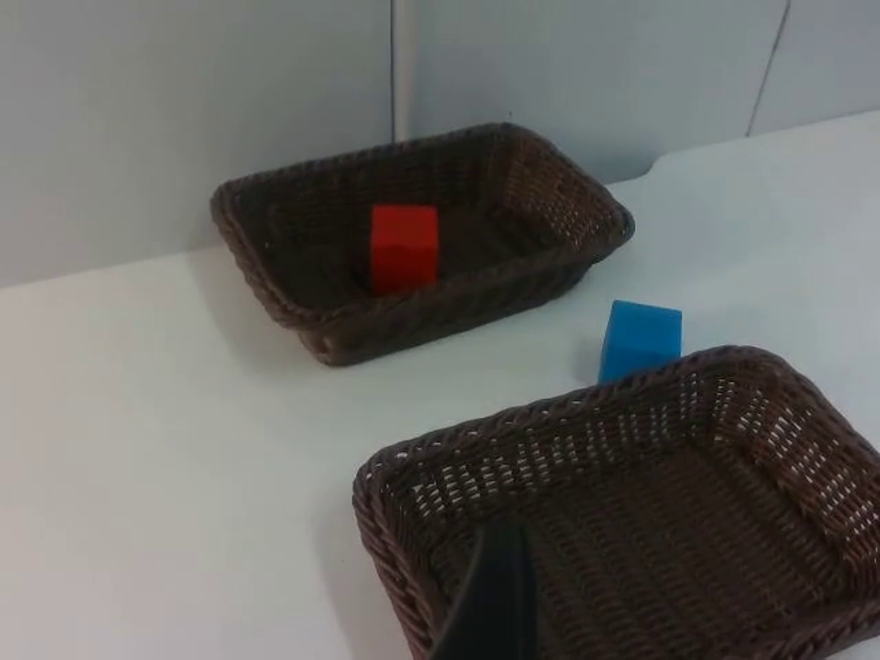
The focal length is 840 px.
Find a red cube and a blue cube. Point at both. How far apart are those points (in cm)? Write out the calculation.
Red cube: at (404, 246), depth ~ 60.9 cm
Blue cube: at (642, 336), depth ~ 58.0 cm
Difference across the image ~ 17.7 cm
Depth difference = 60.9 - 58.0 = 2.9 cm
Straight-line distance = sqrt(difference across the image**2 + depth difference**2) = sqrt(17.7**2 + 2.9**2) = 17.9 cm
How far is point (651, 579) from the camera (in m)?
0.48
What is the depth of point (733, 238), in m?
0.76
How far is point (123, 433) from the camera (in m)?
0.56
